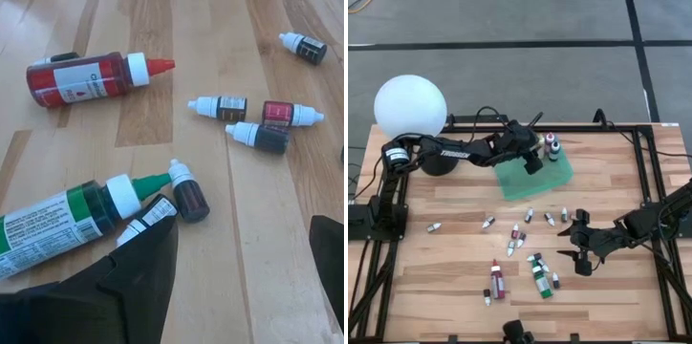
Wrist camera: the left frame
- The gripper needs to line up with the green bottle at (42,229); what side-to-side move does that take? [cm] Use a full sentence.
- The horizontal offset in the image from the tool tip to the green bottle at (42,229) is 10.9 cm left.
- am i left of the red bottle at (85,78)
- Nope.
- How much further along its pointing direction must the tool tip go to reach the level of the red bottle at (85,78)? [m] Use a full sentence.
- The gripper's remaining advance to be level with the red bottle at (85,78) is 0.172 m.
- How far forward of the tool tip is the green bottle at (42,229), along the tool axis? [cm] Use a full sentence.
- The gripper's remaining advance to be level with the green bottle at (42,229) is 5.7 cm.
